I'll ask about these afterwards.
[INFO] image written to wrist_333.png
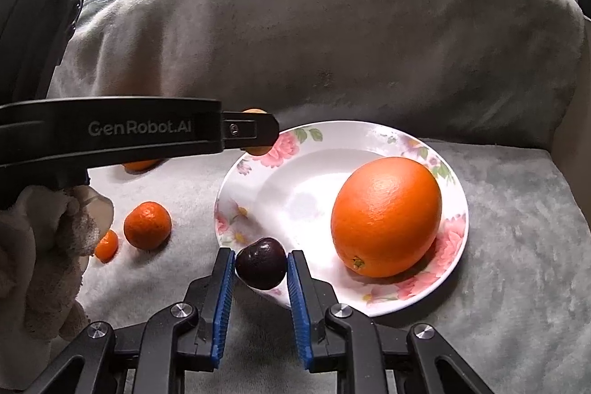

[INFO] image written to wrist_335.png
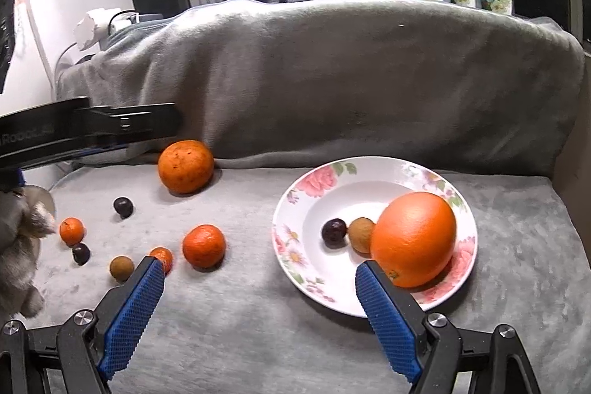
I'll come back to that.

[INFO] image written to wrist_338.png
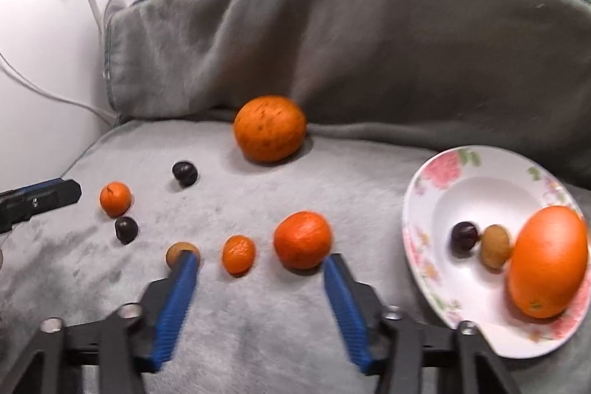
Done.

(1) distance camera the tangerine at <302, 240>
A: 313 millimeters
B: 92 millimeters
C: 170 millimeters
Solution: C
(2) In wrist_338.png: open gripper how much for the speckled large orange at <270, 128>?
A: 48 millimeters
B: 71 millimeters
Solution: B
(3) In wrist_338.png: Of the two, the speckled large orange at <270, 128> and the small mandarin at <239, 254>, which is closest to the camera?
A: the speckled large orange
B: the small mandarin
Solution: B
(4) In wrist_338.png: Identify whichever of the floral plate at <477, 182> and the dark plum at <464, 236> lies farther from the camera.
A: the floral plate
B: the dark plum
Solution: A
